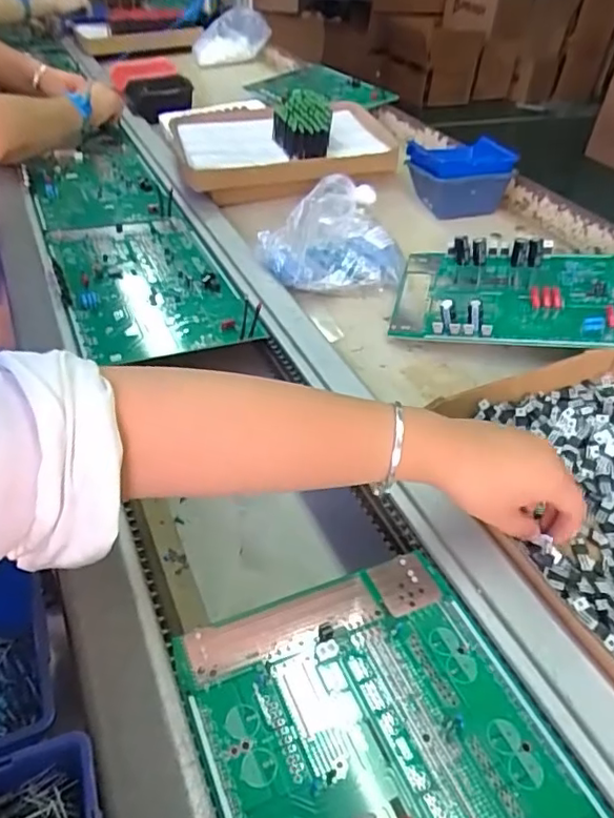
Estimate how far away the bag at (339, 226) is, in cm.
71.2
